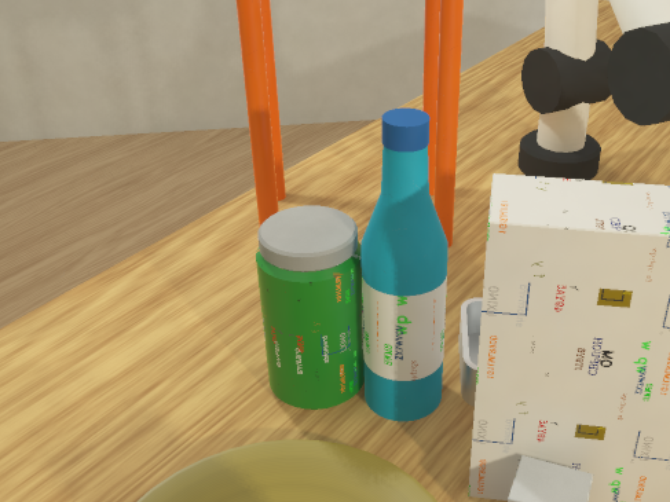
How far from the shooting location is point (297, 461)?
552 millimetres

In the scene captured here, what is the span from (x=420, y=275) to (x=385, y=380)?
9.5 centimetres

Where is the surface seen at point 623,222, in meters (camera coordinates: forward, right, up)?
(0.418, 0.153, 0.015)

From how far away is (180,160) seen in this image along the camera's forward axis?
102.44 inches

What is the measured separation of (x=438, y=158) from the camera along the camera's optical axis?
75.5 cm

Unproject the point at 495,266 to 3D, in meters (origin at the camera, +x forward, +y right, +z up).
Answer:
(0.436, 0.088, -0.008)

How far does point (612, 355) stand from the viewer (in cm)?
45.2

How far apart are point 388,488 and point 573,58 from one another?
530mm

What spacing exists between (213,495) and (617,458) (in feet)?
0.856

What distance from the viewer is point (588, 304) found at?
17.21 inches

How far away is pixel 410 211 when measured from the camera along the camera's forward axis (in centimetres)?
51.9

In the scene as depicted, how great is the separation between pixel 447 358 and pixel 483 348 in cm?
19.5

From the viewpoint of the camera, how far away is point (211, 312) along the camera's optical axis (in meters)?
0.728

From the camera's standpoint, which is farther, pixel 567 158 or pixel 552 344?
pixel 567 158

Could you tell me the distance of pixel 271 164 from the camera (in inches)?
29.76
